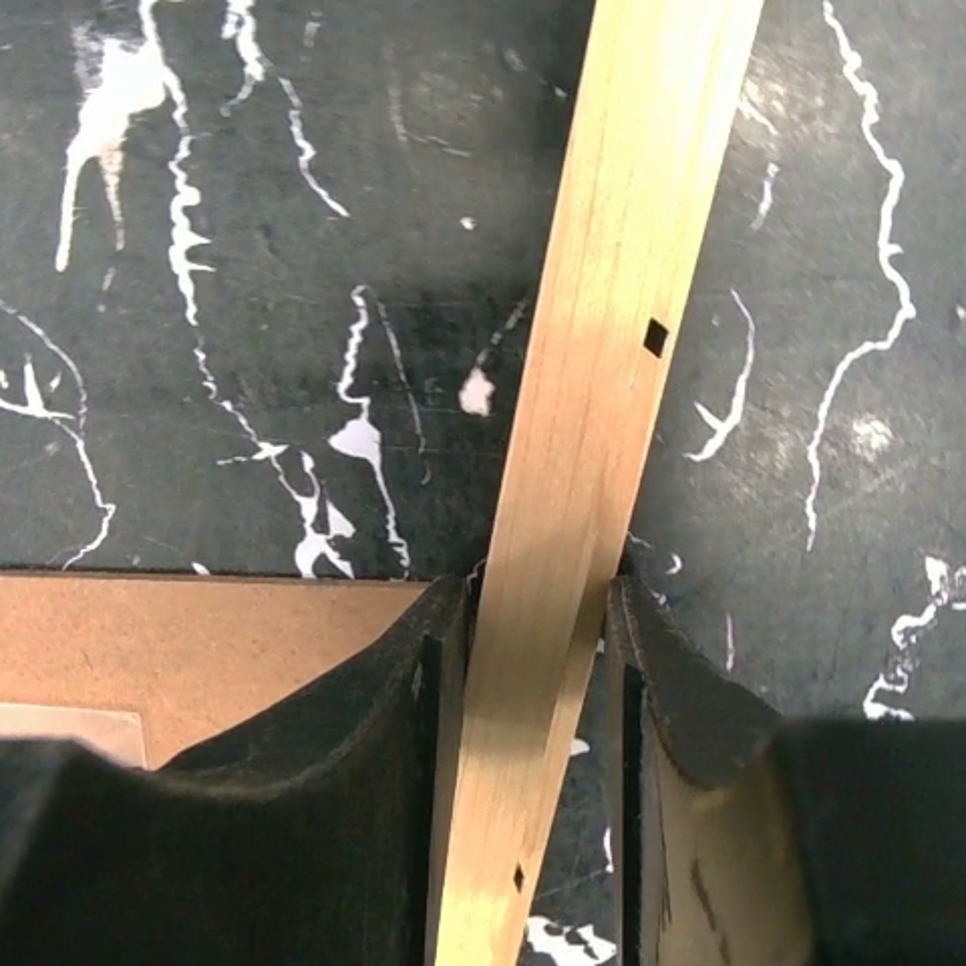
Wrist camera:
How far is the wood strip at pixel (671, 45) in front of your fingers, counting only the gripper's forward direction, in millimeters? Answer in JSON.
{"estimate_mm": 27}
